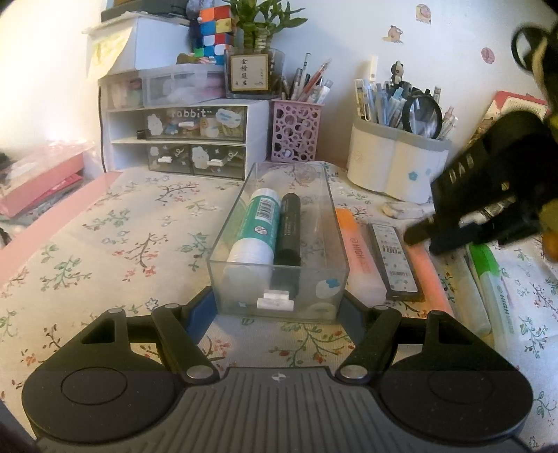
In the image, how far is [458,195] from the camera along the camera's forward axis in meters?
0.114

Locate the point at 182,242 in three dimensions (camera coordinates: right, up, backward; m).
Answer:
(-0.078, -0.006, -0.203)

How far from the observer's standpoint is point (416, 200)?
0.294m

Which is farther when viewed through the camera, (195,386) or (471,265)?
(471,265)

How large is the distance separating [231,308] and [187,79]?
26.4 cm

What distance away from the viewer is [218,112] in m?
0.271

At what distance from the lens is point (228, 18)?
0.904 feet

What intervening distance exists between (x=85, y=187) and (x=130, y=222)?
0.158 m

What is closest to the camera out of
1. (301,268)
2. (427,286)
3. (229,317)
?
(301,268)

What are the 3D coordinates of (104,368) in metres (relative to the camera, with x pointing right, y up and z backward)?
(-0.046, -0.036, -0.051)

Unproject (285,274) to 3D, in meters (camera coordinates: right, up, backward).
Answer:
(0.003, -0.019, -0.125)

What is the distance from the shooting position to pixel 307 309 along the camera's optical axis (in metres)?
0.136

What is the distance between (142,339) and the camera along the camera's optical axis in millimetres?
83

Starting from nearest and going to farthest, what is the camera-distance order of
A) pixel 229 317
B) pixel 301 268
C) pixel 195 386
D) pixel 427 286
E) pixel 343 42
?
1. pixel 195 386
2. pixel 301 268
3. pixel 229 317
4. pixel 427 286
5. pixel 343 42

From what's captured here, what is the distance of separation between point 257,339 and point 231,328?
0.054ft

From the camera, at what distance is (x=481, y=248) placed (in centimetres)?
17.9

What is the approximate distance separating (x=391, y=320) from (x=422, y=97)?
0.294m

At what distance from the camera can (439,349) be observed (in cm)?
6.1

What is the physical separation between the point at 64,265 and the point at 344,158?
1.375ft

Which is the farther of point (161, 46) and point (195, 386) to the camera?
point (161, 46)

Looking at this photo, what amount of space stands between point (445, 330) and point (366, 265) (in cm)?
11.2

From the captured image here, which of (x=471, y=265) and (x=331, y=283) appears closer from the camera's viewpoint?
(x=331, y=283)

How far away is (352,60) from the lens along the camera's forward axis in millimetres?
335
